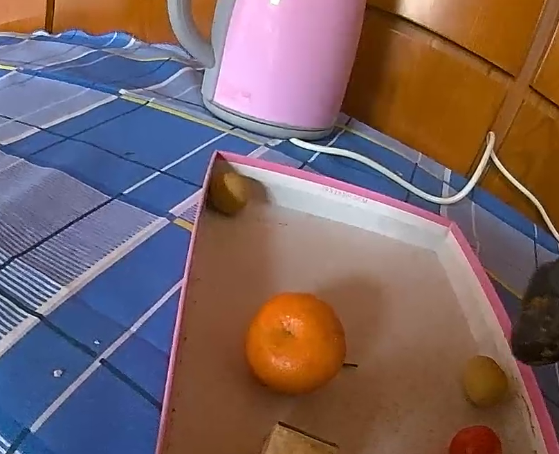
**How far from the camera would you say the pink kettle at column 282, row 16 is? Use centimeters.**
approx. 35.6 centimeters

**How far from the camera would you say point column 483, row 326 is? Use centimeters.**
approx. 24.6 centimeters

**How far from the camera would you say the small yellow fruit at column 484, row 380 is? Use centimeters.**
approx. 19.6 centimeters

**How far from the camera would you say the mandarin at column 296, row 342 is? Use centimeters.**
approx. 15.6 centimeters

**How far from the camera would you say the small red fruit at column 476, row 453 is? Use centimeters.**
approx. 15.2 centimeters

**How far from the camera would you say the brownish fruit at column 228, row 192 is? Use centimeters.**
approx. 25.5 centimeters

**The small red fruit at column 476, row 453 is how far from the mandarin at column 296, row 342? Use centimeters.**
approx. 9.6 centimeters

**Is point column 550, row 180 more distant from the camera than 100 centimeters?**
no

